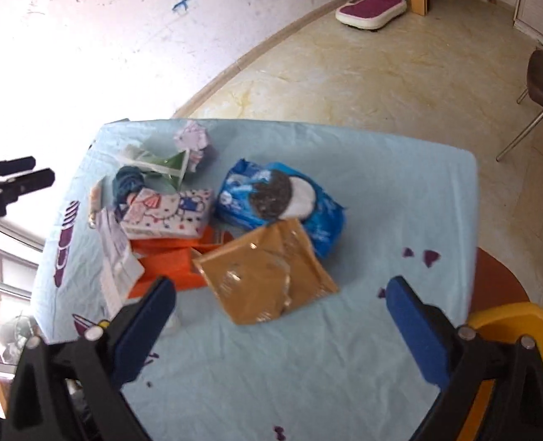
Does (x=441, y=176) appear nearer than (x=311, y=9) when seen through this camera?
Yes

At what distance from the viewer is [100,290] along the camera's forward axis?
0.775ft

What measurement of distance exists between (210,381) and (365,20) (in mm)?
1874

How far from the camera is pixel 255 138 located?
0.249m

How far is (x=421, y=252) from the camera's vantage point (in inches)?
6.70

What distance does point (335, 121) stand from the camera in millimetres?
1093

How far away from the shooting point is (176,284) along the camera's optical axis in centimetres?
20.4

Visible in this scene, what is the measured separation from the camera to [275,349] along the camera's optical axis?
0.178 metres

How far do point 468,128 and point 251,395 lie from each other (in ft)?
4.248

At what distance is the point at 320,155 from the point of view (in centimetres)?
22.2

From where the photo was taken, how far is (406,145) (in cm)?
20.2

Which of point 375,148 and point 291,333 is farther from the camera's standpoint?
point 375,148

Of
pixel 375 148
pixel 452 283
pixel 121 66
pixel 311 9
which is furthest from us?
pixel 311 9

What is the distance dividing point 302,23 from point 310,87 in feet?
2.500

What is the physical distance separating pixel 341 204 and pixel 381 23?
5.805 feet

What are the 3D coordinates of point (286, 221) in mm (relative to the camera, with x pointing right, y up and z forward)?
(10, -1, 169)

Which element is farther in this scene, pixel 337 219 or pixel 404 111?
pixel 404 111

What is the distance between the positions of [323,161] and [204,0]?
1.388 metres

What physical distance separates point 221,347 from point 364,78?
1.384 metres

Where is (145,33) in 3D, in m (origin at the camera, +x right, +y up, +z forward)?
(-0.630, 0.900, 0.894)

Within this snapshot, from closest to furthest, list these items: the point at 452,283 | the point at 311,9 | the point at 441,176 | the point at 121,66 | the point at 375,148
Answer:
the point at 452,283 → the point at 441,176 → the point at 375,148 → the point at 121,66 → the point at 311,9

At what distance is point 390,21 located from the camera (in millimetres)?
1288

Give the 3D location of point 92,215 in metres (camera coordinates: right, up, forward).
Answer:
(-0.229, 0.003, 0.272)
